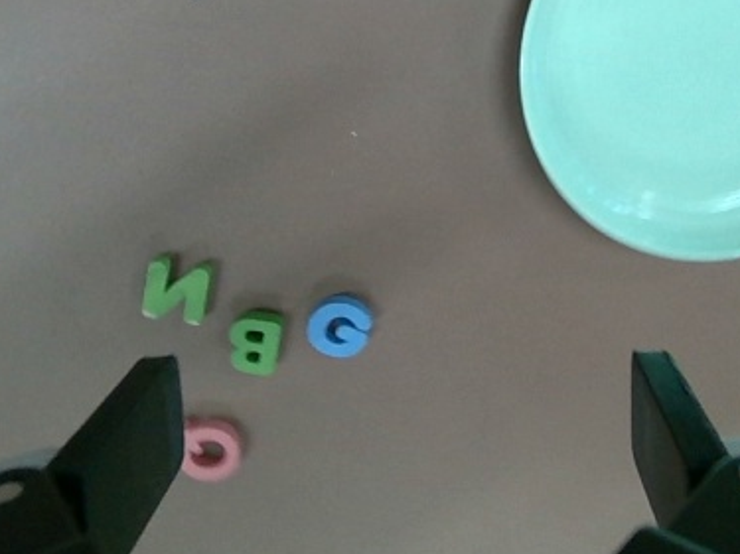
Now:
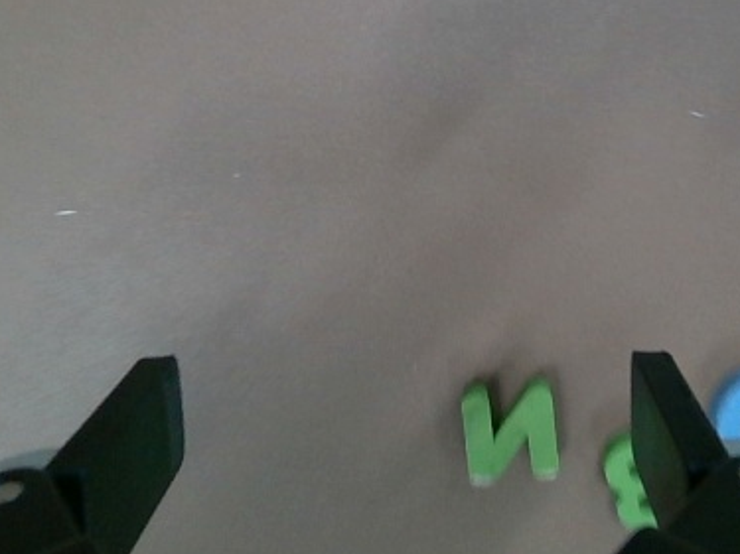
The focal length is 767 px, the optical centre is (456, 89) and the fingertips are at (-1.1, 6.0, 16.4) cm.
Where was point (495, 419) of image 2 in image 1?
[169, 280]
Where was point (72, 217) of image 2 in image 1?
out of view
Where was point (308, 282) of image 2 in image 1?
[70, 160]
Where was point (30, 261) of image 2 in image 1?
out of view
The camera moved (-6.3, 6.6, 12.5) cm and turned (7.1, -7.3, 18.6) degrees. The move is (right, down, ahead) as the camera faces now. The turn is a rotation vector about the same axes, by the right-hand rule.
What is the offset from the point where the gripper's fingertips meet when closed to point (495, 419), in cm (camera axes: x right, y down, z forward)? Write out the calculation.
Match in image 1: (169, 280)
Lens distortion: small
Without the rotation = (169, 280) rotated by (-7.1, 7.3, -18.6) degrees = (355, 443)
Disparity in x = 355 - 495 = -140 px
Pixels from centre = 355 - 456 = -101 px
Depth = (focal length * move right - pixels from centre * move ahead) / disparity = (767 * (-6.3) - (-101) * 12.5) / (-140) = (-4832.1 - (-1262.5)) / (-140) = -3569.6 / (-140) = 25.5 cm
Right of the camera = (x - centre x) * depth / focal length = (495 - 456) * 25.5 / 767 = 1.3 cm
Down from the camera = (y - centre y) * depth / focal length = (419 - 89) * 25.5 / 767 = 11.0 cm
Offset = (right, down, depth) - fingertips = (1.3, 11.0, 25.5) - (-1.1, 6.0, 16.4) = (2.4, 5.0, 9.1) cm
Between the fingers? no
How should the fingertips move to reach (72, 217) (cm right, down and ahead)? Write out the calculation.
Match in image 1: out of view, so can't triangulate
Depth ≈ 24.3 cm
Right of the camera = (x - centre x) * depth / focal length = (72 - 456) * 24.3 / 767 = -12.2 cm
Down from the camera = (y - centre y) * depth / focal length = (217 - 89) * 24.3 / 767 = 4.1 cm
Offset = (right, down, depth) - fingertips = (-12.2, 4.1, 24.3) - (-1.1, 6.0, 16.4) = (-11.1, -1.9, 7.9) cm
Between the fingers? no
